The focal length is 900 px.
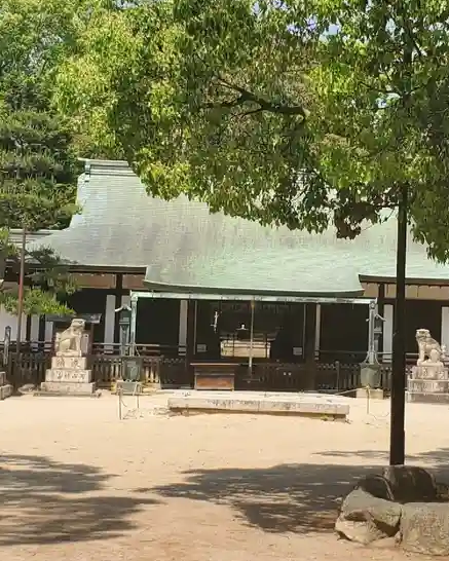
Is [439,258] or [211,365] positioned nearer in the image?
[439,258]

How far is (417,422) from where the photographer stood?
18.0 m

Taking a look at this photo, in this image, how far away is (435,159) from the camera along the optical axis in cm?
682

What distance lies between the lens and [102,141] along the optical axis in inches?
323

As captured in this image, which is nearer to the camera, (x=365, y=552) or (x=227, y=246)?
(x=365, y=552)

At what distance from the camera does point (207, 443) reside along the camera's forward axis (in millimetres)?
14448

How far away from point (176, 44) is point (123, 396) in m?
17.0

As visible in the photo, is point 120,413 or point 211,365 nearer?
point 120,413

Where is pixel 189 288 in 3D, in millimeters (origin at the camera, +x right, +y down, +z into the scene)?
(-988, 217, 25556)

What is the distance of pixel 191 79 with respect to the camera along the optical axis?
7.73 metres

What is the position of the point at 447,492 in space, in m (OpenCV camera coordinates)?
(2.29, 2.18, 9.26)

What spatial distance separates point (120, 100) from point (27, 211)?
19192mm

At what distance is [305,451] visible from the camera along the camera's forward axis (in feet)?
44.8

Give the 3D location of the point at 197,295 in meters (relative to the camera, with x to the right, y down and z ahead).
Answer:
(-0.76, 0.42, 25.54)

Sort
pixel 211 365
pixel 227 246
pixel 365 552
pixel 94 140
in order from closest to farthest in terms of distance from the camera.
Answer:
1. pixel 365 552
2. pixel 94 140
3. pixel 211 365
4. pixel 227 246

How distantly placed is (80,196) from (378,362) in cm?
1224

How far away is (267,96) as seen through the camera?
8.55 meters

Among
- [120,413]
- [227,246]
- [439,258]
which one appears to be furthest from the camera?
[227,246]

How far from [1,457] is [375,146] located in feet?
24.7

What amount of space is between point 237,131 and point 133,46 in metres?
1.54

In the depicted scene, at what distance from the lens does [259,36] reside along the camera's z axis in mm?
7628

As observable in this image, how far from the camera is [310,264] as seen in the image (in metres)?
28.1

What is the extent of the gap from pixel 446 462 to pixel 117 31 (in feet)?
25.2
